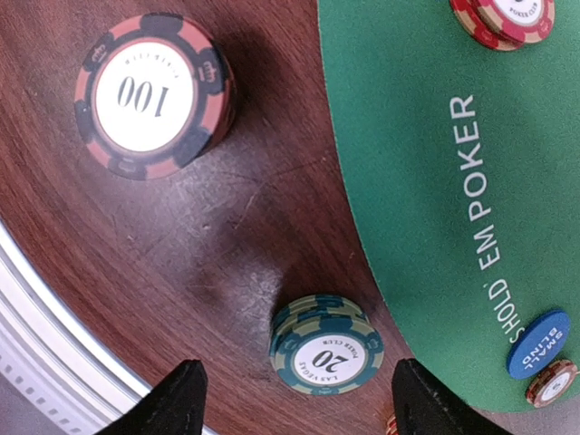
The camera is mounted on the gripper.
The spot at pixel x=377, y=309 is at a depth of 4.6 in.
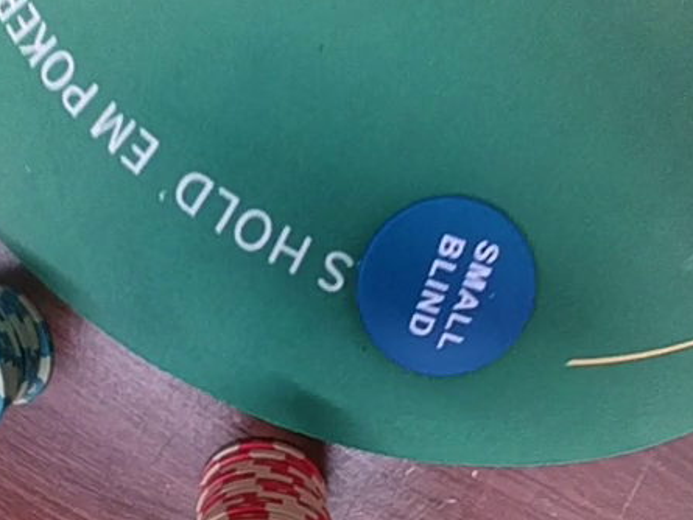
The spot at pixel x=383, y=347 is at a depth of 5.5 in.
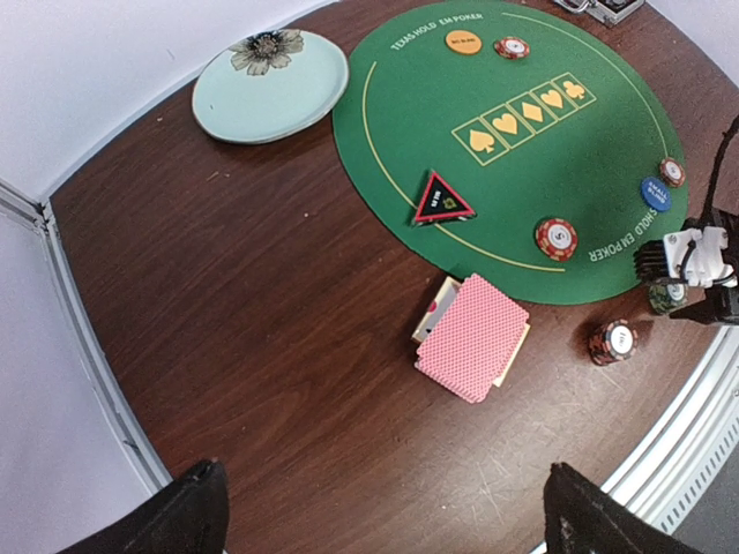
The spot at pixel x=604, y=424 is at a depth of 13.1 in.
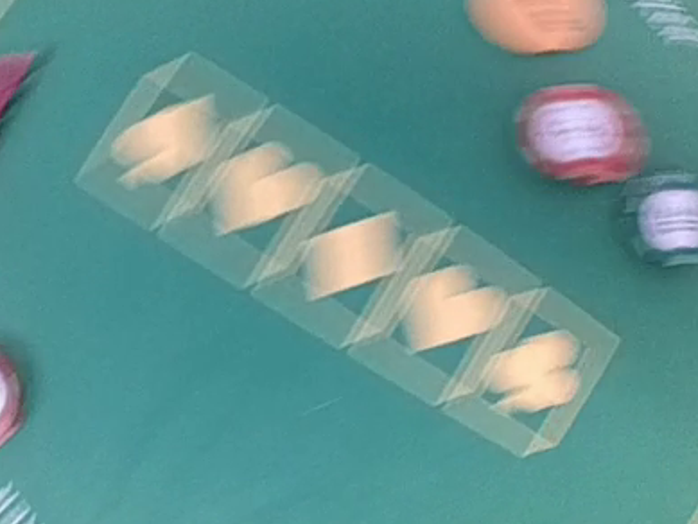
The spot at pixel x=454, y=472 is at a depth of 9.4 in.
